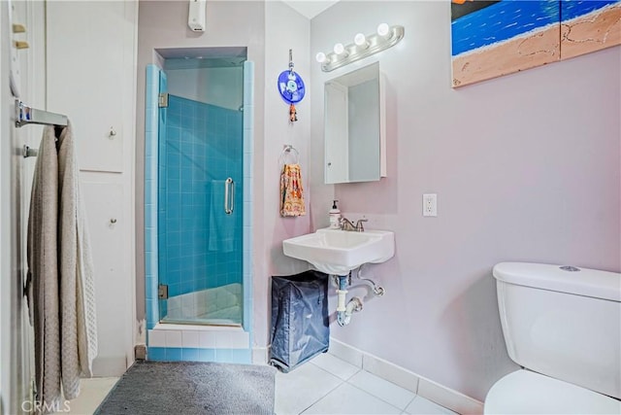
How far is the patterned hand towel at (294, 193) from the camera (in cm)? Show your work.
Endpoints: (292, 163), (292, 217)
Real span ≈ 36.5 cm
Apparent span = 217 − 163 = 54 px
Focal length ≈ 290 px
Depth = focal length × real span ÷ apparent span = 290 × 36.5 ÷ 54 = 196.0 cm
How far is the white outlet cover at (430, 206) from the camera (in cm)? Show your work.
Endpoints: (430, 193), (430, 216)
Real span ≈ 12.4 cm
Apparent span = 216 − 193 = 23 px
Depth = focal length × real span ÷ apparent span = 290 × 12.4 ÷ 23 = 156.3 cm
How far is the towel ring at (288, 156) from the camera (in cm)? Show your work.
Endpoints: (288, 144), (288, 164)
Real span ≈ 14.1 cm
Apparent span = 164 − 144 = 20 px
Depth = focal length × real span ÷ apparent span = 290 × 14.1 ÷ 20 = 204.4 cm
